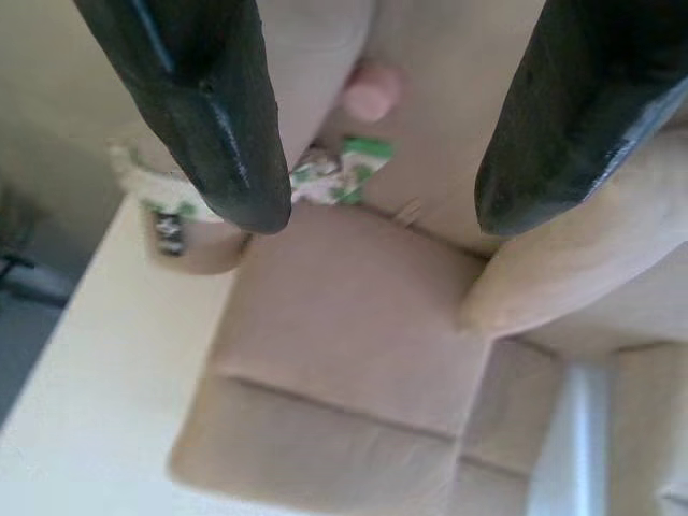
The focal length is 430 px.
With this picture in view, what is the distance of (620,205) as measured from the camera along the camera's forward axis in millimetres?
496

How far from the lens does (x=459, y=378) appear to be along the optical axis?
0.928 meters

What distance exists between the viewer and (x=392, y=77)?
22.23 inches

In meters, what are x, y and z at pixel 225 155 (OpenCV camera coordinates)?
(-0.019, -0.017, 0.064)

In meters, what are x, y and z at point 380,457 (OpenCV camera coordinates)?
(0.061, 0.385, 0.867)

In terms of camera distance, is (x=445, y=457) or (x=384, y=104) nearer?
(x=384, y=104)

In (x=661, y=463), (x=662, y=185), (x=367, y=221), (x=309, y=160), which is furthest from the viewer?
(x=661, y=463)

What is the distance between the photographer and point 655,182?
19.10 inches

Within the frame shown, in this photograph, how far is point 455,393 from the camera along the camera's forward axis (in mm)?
926

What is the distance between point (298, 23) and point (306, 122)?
0.139 metres

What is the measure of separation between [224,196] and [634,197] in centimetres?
54.1

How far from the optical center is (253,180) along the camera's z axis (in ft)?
0.241

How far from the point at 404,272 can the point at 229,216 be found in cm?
81.3

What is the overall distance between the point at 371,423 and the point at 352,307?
0.238m

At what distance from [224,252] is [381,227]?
1.057 ft

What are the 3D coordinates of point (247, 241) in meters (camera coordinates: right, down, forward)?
(-0.204, -0.049, 0.863)

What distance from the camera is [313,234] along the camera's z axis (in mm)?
837

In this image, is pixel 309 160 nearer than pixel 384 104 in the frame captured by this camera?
No

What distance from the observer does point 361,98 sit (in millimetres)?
566

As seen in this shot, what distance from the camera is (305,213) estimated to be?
83.0cm

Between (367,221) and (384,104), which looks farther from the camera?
(367,221)

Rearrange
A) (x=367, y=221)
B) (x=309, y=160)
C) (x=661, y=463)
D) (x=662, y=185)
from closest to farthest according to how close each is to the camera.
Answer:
(x=662, y=185) → (x=309, y=160) → (x=367, y=221) → (x=661, y=463)
